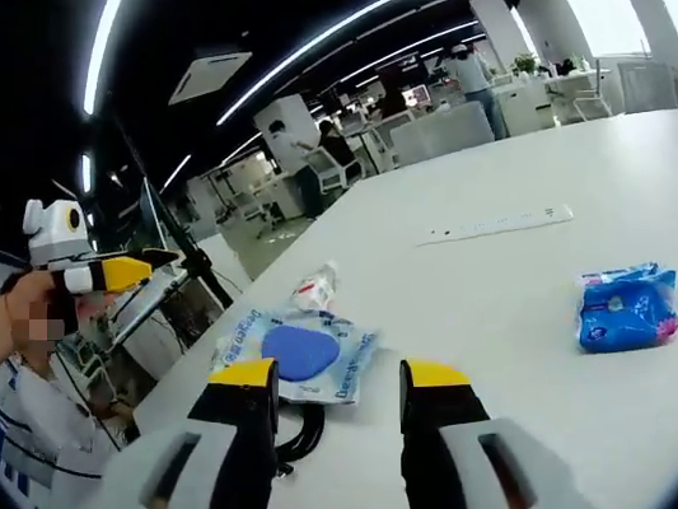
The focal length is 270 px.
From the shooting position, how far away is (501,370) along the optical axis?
0.208 metres

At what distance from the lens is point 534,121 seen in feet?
6.837

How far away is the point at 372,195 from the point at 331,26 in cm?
379.3

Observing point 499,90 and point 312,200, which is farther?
point 312,200

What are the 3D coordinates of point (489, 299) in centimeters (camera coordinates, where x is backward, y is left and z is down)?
(-29.3, -18.6, 5.8)

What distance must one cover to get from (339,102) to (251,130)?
2.951 meters

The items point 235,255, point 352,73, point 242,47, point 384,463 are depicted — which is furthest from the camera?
point 352,73

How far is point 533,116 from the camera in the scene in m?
2.064

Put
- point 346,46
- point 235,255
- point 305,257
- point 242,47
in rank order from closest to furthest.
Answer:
point 305,257 < point 235,255 < point 242,47 < point 346,46

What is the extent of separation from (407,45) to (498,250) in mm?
6111

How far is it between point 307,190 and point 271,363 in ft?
12.306

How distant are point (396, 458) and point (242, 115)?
6.291 meters

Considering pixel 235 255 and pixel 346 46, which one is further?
pixel 346 46

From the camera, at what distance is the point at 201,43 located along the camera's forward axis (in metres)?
2.084

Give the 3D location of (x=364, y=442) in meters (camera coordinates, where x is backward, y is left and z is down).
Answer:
(-0.216, -0.026, 0.184)

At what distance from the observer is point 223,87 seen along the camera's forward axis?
3208mm

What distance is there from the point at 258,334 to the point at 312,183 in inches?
133.64

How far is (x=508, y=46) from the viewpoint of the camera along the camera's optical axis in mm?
3237

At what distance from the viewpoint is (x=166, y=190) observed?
15.282 feet

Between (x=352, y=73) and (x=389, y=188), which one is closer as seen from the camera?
(x=389, y=188)

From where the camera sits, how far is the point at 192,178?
4.961m

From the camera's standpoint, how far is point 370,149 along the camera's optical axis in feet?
12.295

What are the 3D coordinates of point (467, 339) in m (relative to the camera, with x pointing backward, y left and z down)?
(-0.264, -0.142, 0.095)
